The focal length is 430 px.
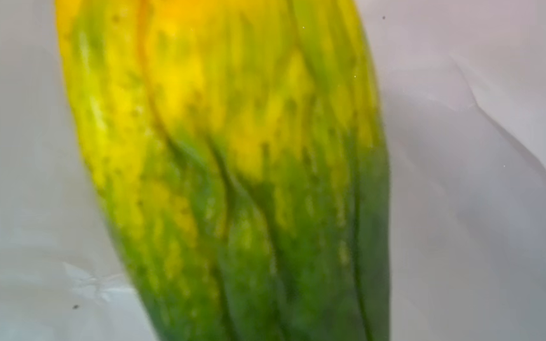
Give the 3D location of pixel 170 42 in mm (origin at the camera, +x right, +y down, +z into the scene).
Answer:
(-12, -14, 52)

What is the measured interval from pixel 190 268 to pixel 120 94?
0.86 inches

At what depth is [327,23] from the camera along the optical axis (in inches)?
2.16

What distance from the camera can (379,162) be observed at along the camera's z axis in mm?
63

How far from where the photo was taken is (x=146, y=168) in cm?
5.4

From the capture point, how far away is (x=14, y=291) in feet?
0.818

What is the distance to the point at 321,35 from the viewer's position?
55mm

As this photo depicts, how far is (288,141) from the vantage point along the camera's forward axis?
0.054 m

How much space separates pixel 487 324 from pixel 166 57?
0.770 feet

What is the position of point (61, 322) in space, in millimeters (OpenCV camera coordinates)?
(-111, 76, 239)

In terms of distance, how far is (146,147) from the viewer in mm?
53

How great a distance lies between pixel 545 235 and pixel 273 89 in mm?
259

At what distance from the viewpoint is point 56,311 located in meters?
0.242

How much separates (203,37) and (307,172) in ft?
0.065

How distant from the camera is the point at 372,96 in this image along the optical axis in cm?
6.1

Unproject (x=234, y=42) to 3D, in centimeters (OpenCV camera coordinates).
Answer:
(-0.4, -1.4, 5.2)
